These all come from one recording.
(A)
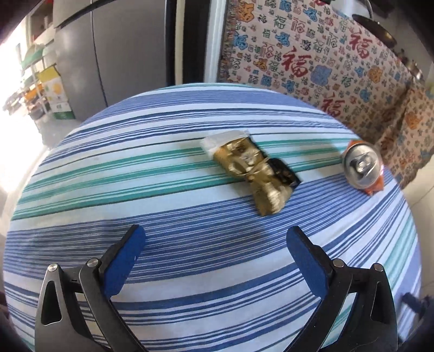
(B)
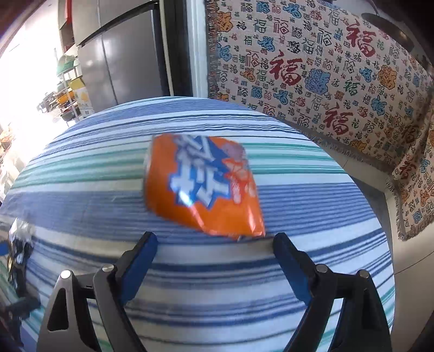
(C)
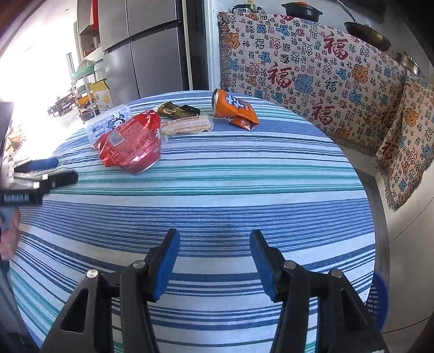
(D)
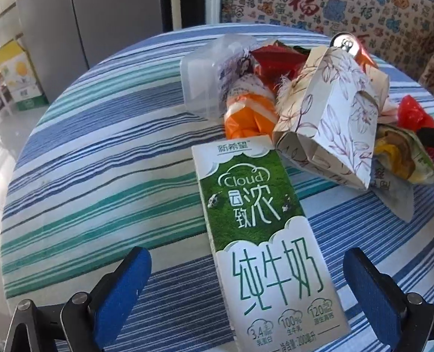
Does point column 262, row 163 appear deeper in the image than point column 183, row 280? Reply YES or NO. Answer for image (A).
YES
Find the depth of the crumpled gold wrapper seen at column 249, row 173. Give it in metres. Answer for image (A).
0.15
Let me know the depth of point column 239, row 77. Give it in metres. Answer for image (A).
0.63
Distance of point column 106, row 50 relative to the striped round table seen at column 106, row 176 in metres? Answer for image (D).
1.06
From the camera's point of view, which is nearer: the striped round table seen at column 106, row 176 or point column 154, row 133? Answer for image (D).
striped round table seen at column 106, row 176
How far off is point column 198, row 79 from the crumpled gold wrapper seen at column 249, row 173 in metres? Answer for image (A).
0.67
